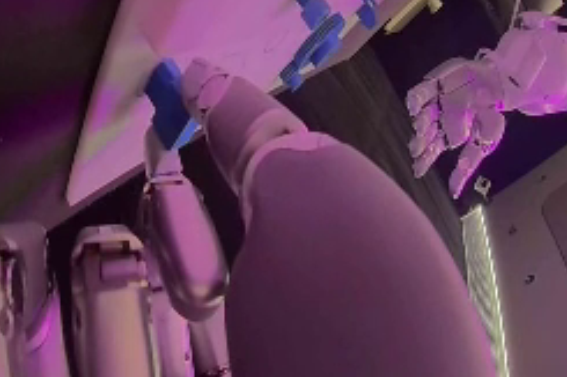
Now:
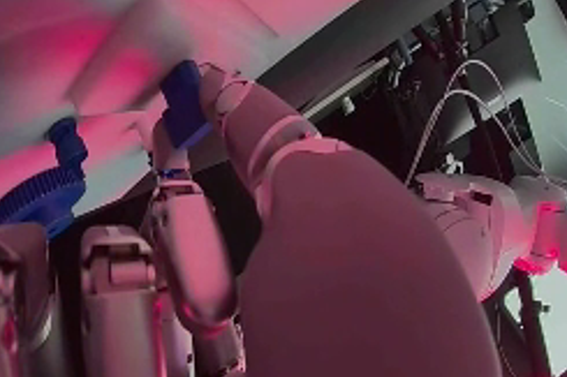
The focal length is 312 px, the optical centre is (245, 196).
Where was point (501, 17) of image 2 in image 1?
out of view
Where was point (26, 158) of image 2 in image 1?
[339, 3]
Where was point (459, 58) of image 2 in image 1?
out of view
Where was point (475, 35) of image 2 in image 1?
out of view
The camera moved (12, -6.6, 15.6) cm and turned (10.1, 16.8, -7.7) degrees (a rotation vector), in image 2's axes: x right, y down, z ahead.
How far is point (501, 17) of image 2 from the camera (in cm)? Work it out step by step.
Same point in image 1: out of view, so can't triangulate
Estimated depth ~ 100.4 cm
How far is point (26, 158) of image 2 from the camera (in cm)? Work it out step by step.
Same point in image 1: (339, 3)
Lens distortion: too large to triangulate
Estimated depth ~ 12.3 cm
